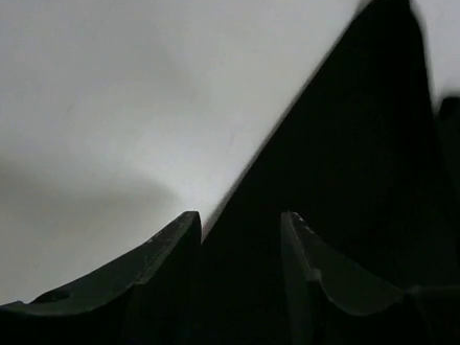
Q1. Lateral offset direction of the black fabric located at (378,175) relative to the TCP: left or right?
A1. Right, that's it.

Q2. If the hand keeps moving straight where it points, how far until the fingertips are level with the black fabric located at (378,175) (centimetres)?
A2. Roughly 8.8 cm ahead of the tips.

